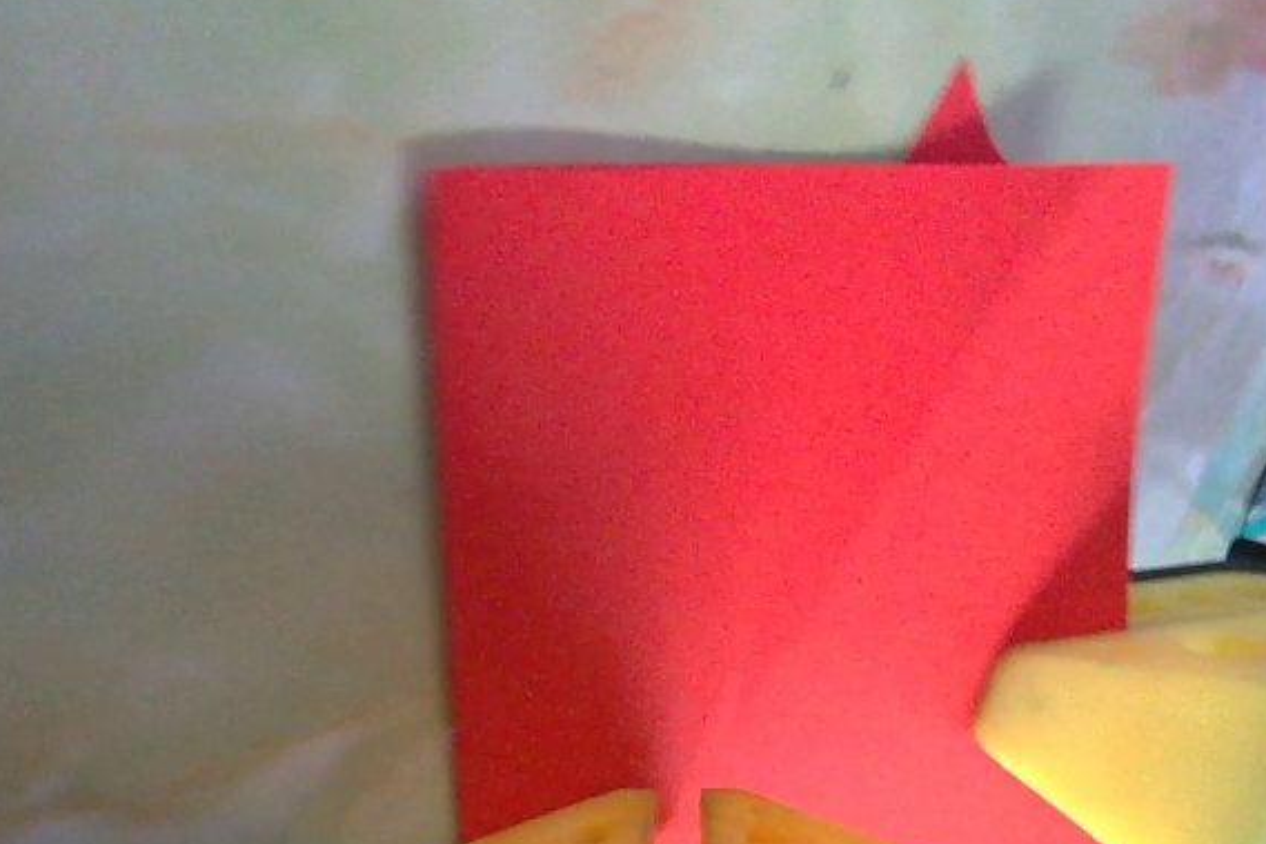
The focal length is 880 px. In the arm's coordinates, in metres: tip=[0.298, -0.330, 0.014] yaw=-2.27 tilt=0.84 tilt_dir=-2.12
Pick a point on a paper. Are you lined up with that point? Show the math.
Paper: pixel (777, 459)
Where the gripper would land, going straight down: (675, 776)
Error right in the image ≈ 0.011 m
Error up in the image ≈ 0.034 m
Image right, in the arm's axes = (cos(yaw), sin(yaw)) = (cos(-2.27), sin(-2.27)) = (-0.644, -0.765)
Image up, in the arm's axes = (-sin(yaw), cos(yaw)) = (0.765, -0.644)
Move = error right × image right + error up × image up = 0.011 × (-0.644, -0.765) + 0.034 × (0.765, -0.644) = (0.019, -0.030) m
Goal = tip + move = (0.298, -0.330) + (0.019, -0.030) = (0.317, -0.360) m
Length of the move = √(0.019² + (-0.030)²) = 0.036 m
Lined up (within 0.02 m)? 0.036 ≥ 0.02, so no
